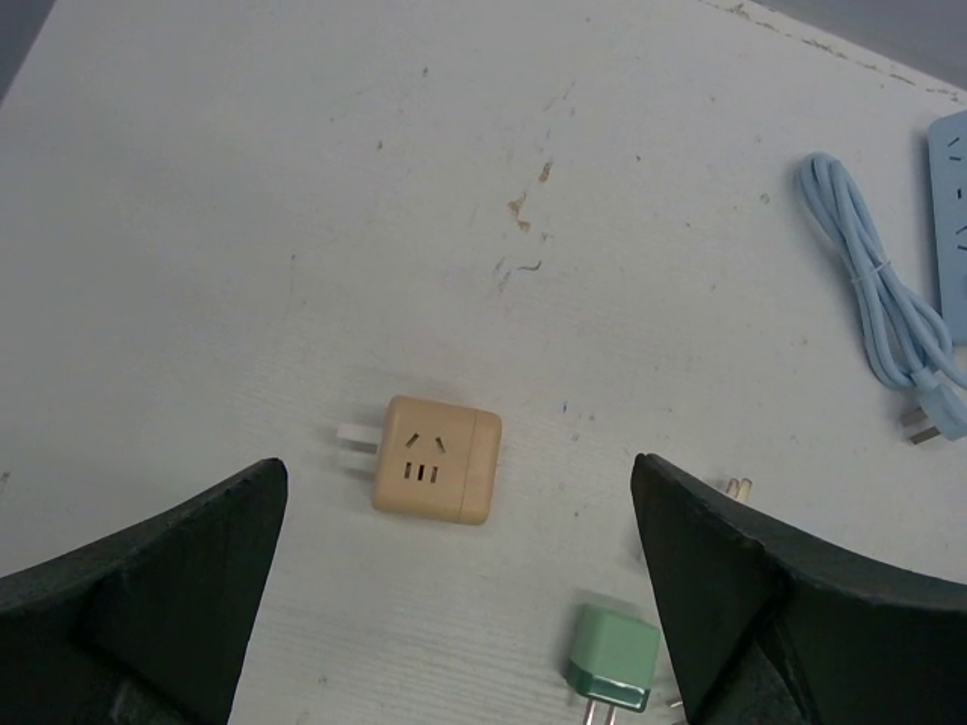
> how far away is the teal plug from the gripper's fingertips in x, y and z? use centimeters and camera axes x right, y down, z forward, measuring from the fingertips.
(7.2, 13.1, 16.4)
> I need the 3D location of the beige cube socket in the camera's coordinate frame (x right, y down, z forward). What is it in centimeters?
(-2.6, 3.9, 28.3)
